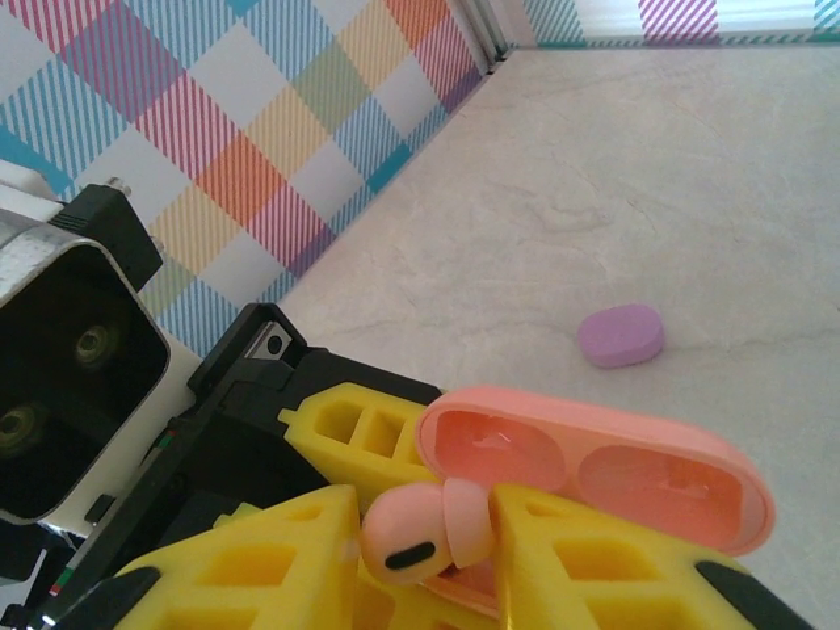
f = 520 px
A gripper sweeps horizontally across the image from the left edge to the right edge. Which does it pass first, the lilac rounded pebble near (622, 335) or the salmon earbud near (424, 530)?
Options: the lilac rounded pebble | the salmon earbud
the salmon earbud
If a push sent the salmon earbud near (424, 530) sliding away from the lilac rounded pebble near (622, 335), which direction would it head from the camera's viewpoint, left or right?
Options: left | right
left
